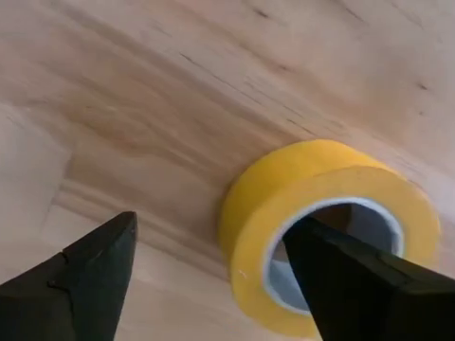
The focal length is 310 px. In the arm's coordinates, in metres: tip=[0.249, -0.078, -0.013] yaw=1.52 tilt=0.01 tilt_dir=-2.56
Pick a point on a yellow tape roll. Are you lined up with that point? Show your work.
Yellow tape roll: at (264, 206)
Where the gripper would land: (216, 222)
Gap right in the image ≈ 0.011 m
Gap up in the image ≈ 0.018 m
Image right, in the arm's axes = (cos(yaw), sin(yaw)) = (cos(1.52), sin(1.52)) = (0.051, 0.999)
Image up, in the arm's axes = (-sin(yaw), cos(yaw)) = (-0.999, 0.051)
Move = gap right · image right + gap up · image up = 0.011 · (0.051, 0.999) + 0.018 · (-0.999, 0.051) = (-0.017, 0.012) m
New position = tip + move = (0.249, -0.078) + (-0.017, 0.012) = (0.232, -0.066) m
Distance to move = √((-0.017)² + 0.012²) = 0.021 m
Lined up (within 0.02 m)? 0.021 ≥ 0.02, so no
